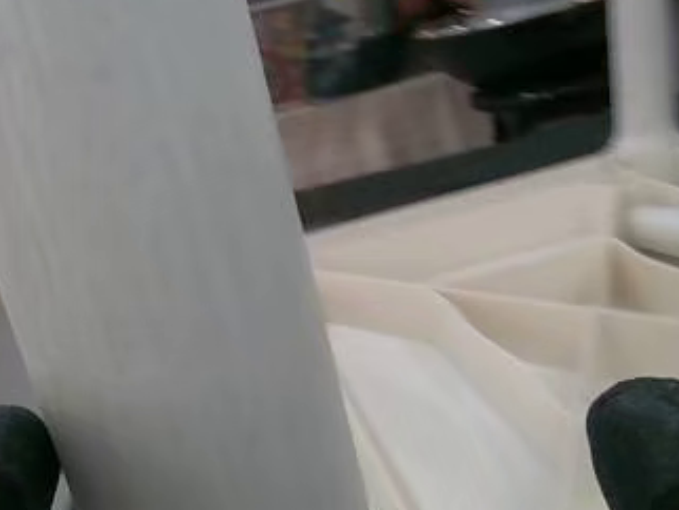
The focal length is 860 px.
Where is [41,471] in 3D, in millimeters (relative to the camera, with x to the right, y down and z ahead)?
(-30, 22, 83)

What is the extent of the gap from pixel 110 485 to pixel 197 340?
0.065ft

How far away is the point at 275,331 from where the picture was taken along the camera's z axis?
8.9 cm

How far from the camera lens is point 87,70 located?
0.260 ft

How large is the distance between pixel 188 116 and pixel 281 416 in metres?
0.032

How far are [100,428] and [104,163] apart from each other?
2.8 cm

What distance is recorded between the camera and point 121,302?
8.3cm

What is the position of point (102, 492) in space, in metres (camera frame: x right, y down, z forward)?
(-0.026, 0.026, 0.090)

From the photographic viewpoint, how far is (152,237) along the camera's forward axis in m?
0.082

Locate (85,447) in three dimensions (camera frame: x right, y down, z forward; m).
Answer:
(-0.027, 0.021, 0.089)

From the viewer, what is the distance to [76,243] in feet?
0.269

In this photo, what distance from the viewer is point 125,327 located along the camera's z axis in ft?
0.273

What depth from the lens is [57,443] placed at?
0.298ft

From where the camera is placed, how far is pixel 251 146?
87 mm

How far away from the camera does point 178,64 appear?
0.082 m
